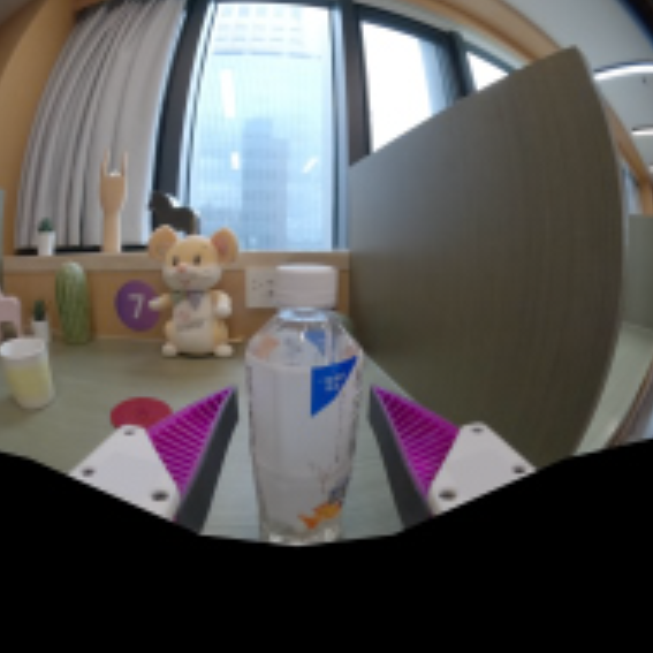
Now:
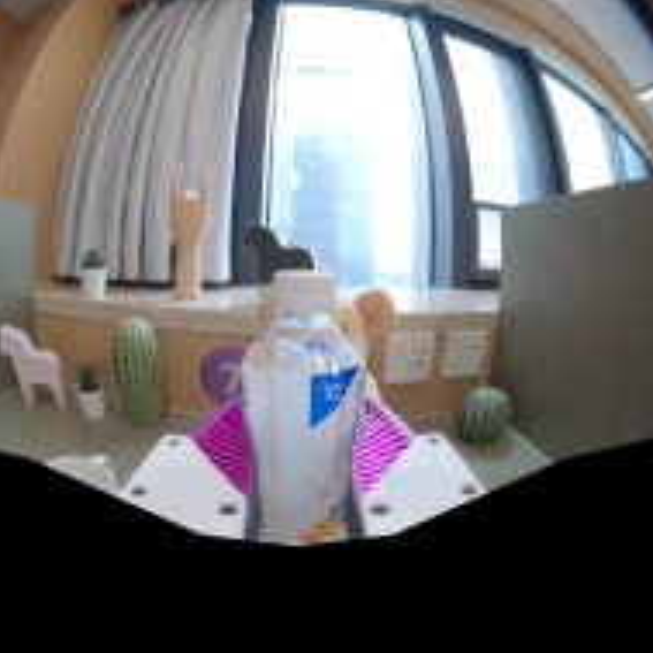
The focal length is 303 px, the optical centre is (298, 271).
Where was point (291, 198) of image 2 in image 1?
[207, 174]
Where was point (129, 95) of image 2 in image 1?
[76, 93]
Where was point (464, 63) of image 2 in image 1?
[382, 47]
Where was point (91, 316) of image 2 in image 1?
[43, 267]
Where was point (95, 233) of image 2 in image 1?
[47, 209]
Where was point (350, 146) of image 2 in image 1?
[261, 127]
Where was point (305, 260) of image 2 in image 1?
[189, 216]
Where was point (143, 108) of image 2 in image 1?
[86, 105]
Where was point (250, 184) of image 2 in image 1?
[170, 163]
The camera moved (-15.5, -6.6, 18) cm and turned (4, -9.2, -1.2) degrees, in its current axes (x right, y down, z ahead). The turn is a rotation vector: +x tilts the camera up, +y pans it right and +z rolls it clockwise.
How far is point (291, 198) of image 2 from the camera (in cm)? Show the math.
Same point in image 1: (207, 174)
Lens distortion: too large to triangulate
Estimated depth ≈ 111.3 cm
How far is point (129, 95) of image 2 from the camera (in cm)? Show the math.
Same point in image 1: (76, 93)
Lens distortion: too large to triangulate
Estimated depth ≈ 75.6 cm
